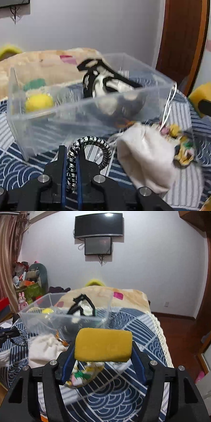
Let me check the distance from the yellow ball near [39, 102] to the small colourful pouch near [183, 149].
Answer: 22.5cm
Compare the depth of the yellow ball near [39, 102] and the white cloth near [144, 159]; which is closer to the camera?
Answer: the white cloth
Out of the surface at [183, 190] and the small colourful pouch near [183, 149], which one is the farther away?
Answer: the small colourful pouch near [183, 149]
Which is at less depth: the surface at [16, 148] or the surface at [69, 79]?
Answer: the surface at [16, 148]
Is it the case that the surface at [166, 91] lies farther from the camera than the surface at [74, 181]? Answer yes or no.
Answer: yes
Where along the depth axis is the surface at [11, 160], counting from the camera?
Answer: 16.2cm
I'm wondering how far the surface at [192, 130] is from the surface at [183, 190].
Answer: 13.7cm
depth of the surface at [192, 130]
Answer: 25.7cm
